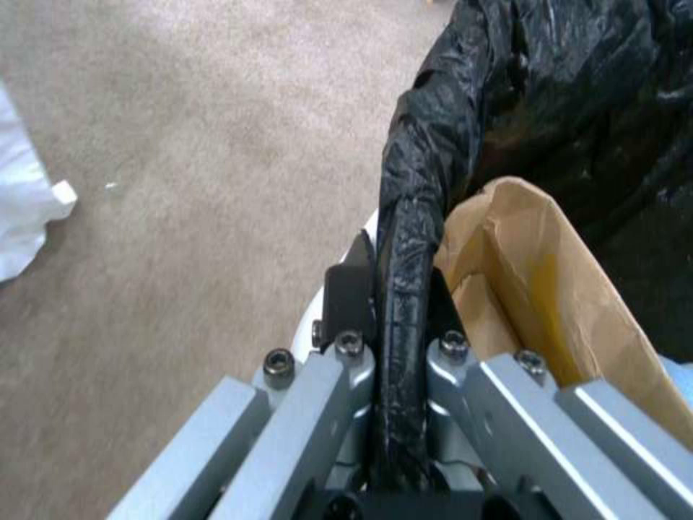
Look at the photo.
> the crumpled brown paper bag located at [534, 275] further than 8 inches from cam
nope
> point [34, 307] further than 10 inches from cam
yep
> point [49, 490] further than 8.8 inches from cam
yep
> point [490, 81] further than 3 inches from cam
yep
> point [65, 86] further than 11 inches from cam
yep
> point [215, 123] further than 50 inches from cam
nope
